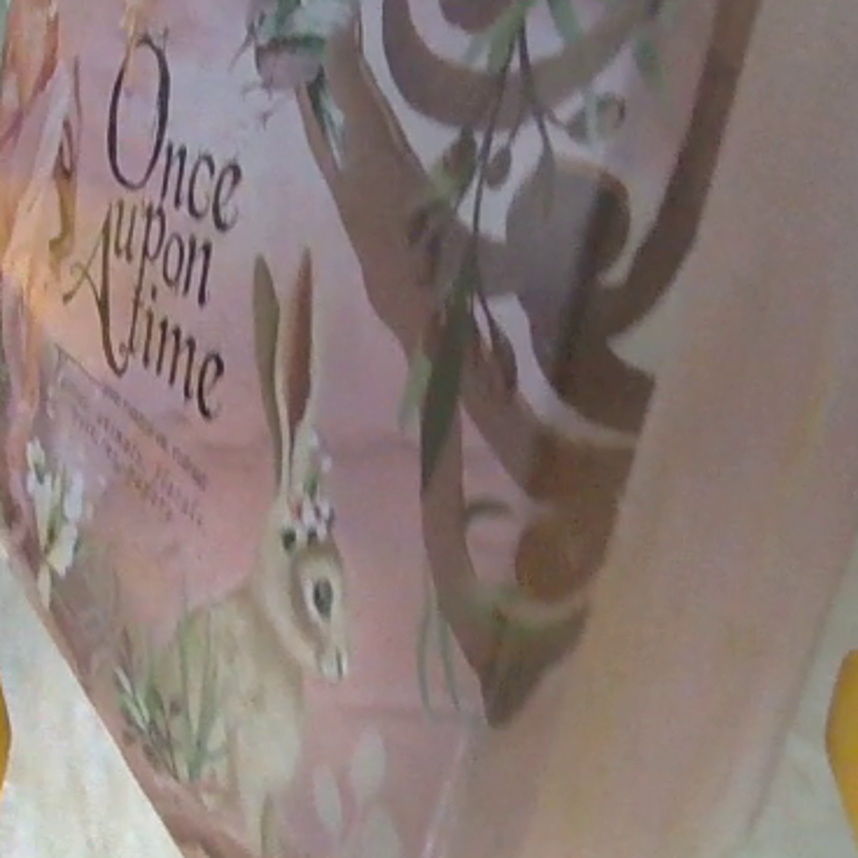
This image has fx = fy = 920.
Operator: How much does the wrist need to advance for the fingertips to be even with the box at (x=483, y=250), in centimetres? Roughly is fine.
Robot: Moving straight along its axis, the tool tip reaches the level of the box at (x=483, y=250) after 2 centimetres.
